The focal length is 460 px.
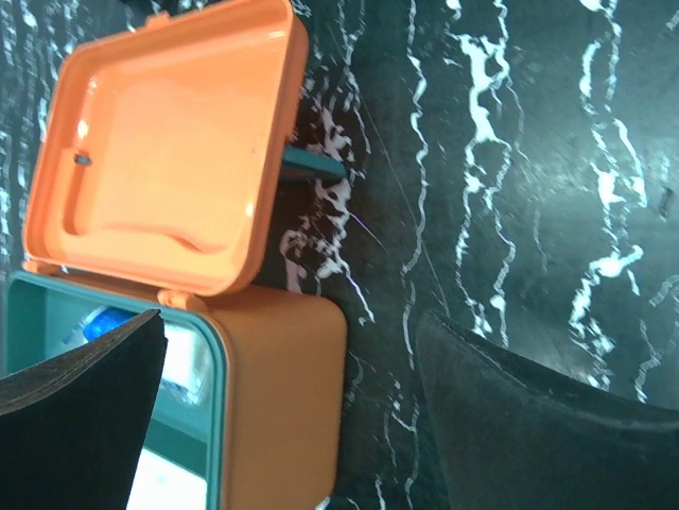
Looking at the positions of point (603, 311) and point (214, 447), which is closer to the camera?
point (214, 447)

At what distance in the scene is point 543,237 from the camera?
0.256 meters

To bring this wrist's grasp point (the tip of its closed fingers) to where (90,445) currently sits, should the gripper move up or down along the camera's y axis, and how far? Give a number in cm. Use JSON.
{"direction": "down", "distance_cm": 1.9}

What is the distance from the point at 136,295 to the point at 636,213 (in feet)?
0.840

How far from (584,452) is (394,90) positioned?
26.4 centimetres

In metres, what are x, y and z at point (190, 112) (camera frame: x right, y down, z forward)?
(-0.092, -0.088, 0.275)

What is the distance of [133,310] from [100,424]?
153mm

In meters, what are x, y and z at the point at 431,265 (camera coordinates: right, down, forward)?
(0.055, 0.006, 0.287)

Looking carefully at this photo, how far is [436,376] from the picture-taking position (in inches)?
5.23

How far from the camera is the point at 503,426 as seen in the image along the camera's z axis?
0.091m

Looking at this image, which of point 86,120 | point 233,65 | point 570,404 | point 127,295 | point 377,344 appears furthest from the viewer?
point 86,120

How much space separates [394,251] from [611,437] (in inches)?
9.40

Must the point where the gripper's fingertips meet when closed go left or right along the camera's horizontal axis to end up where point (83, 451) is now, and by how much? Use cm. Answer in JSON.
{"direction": "left", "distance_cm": 3.5}

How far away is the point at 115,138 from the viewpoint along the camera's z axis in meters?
0.311

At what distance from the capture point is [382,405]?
30.6 centimetres

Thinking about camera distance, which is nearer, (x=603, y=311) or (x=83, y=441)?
(x=83, y=441)

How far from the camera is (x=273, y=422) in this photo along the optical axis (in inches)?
9.37

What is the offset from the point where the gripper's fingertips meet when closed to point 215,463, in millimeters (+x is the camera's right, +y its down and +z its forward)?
(-40, 74, 55)

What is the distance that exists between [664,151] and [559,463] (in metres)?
0.212

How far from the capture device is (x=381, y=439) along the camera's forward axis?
12.08 inches

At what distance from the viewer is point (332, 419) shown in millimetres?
299

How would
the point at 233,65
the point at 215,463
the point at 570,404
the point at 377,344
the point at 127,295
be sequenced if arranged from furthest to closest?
the point at 377,344
the point at 233,65
the point at 127,295
the point at 215,463
the point at 570,404

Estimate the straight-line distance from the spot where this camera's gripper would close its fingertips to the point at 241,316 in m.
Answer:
0.089

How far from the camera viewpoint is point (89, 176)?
319mm

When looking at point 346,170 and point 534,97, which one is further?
point 346,170

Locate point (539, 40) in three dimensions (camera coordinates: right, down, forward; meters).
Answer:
(0.105, -0.114, 0.255)

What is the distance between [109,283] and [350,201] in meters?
0.162
